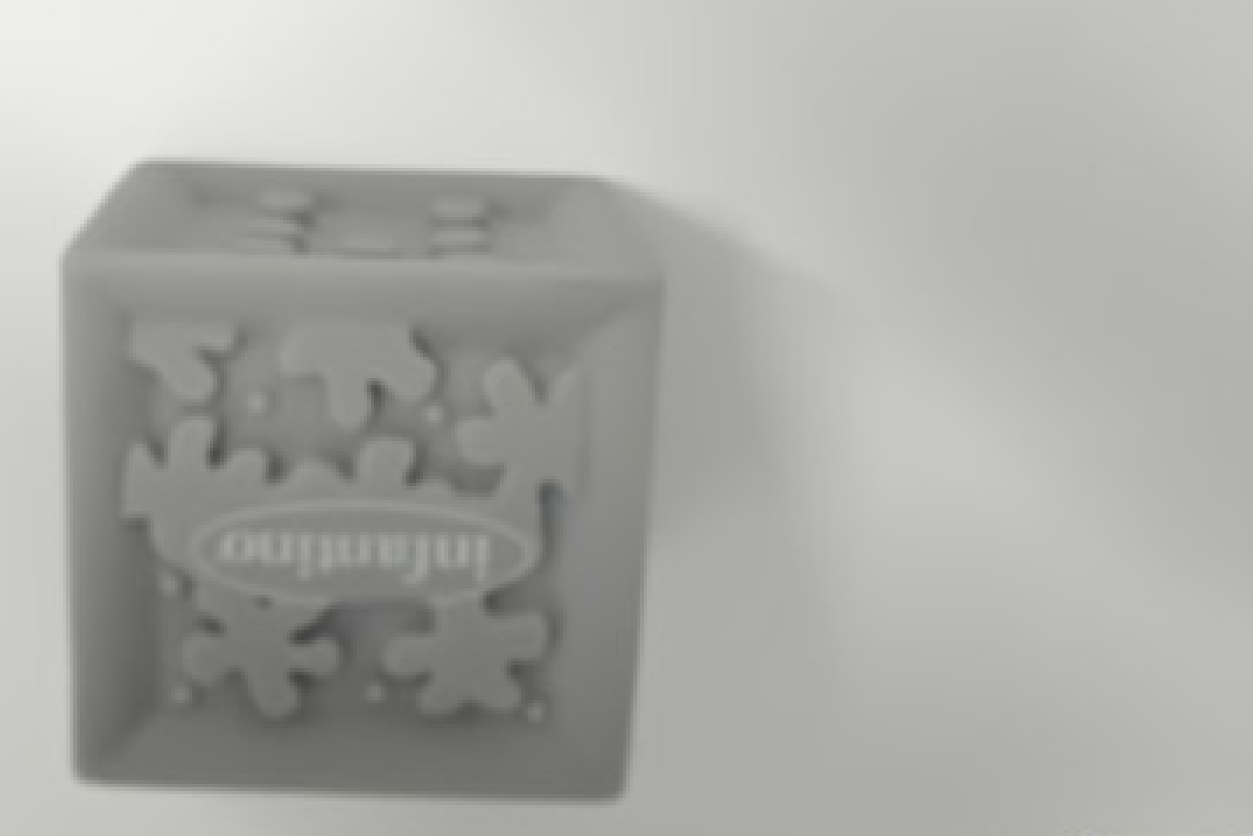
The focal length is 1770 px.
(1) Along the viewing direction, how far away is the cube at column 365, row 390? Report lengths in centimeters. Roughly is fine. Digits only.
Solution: 16
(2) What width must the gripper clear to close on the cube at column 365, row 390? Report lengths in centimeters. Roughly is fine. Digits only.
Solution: 5
